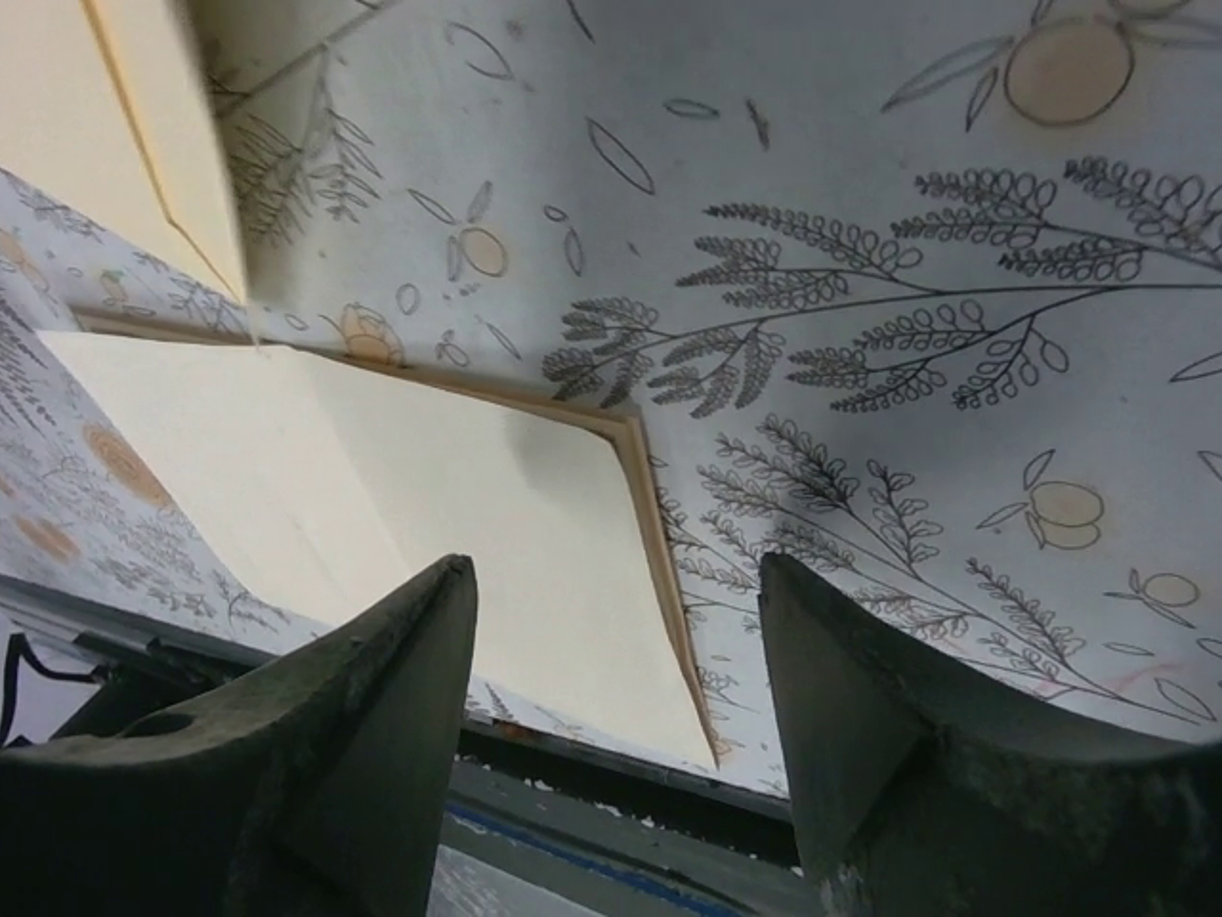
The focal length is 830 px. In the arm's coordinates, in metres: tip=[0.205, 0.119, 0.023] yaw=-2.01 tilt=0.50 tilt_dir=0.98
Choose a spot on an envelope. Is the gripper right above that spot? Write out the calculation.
Envelope: pixel (58, 81)
Where the gripper would land: (663, 500)
Gap right in the image ≈ -0.135 m
Gap up in the image ≈ 0.057 m
Image right, in the arm's axes = (cos(yaw), sin(yaw)) = (cos(-2.01), sin(-2.01)) = (-0.425, -0.905)
Image up, in the arm's axes = (-sin(yaw), cos(yaw)) = (0.905, -0.425)
Move = gap right · image right + gap up · image up = -0.135 · (-0.425, -0.905) + 0.057 · (0.905, -0.425) = (0.109, 0.098) m
Goal = tip + move = (0.205, 0.119) + (0.109, 0.098) = (0.314, 0.217) m
Length of the move = √(0.109² + 0.098²) = 0.147 m
Lined up (within 0.02 m)? 0.147 ≥ 0.02, so no
